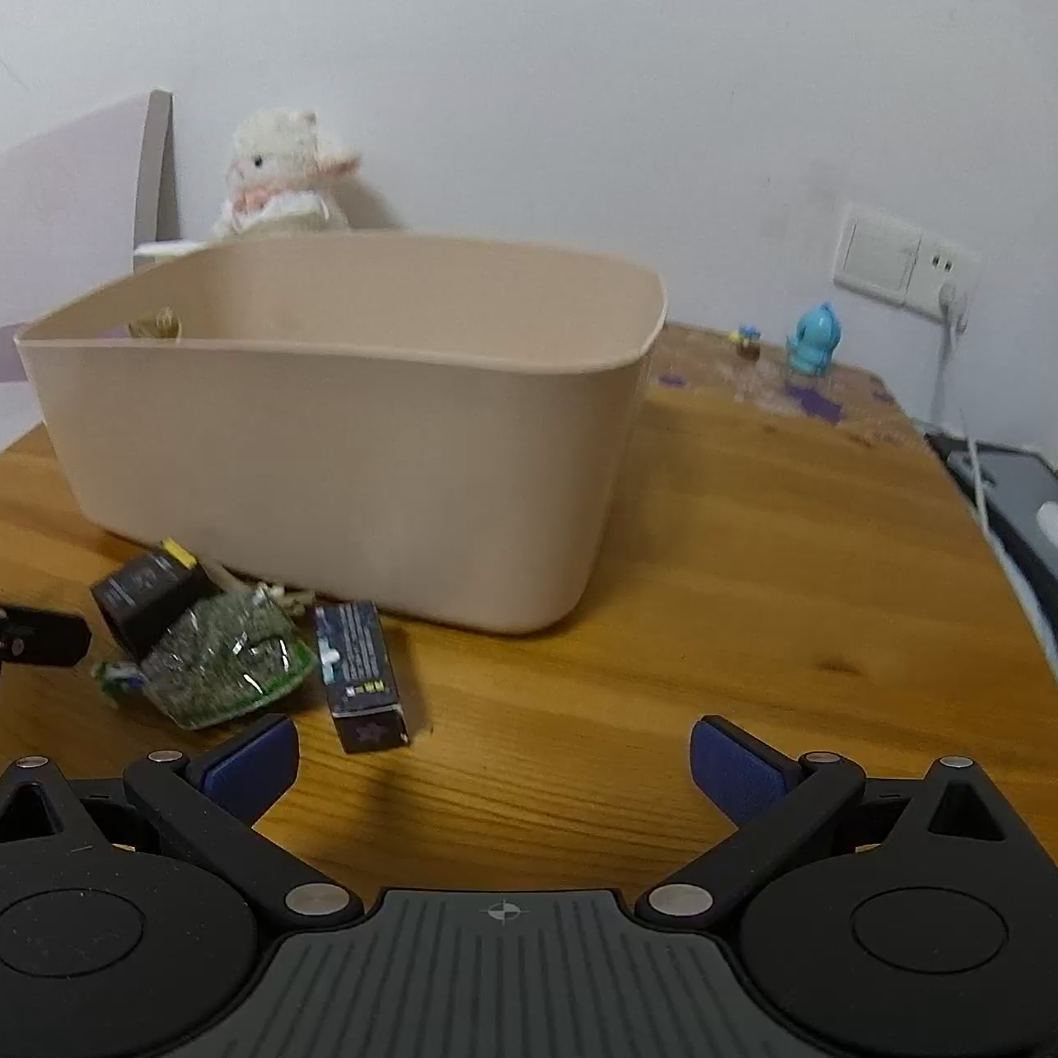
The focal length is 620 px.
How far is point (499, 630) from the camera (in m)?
0.244
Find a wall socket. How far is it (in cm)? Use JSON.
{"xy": [903, 260], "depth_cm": 48.7}
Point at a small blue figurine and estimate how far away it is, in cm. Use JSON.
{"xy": [816, 339], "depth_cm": 51.0}
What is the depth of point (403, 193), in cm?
58.0
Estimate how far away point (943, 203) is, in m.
0.432
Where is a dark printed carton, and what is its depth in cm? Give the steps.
Pixel: (363, 672)
Edge pixels: (324, 686), (393, 667)
Size in pixels = √((393 - 324)² + (686 - 667)²) = 72 px
True size ≈ 2.5 cm
Depth = focal length × true size / size in pixels = 620 × 2.5 / 72 = 21.5 cm
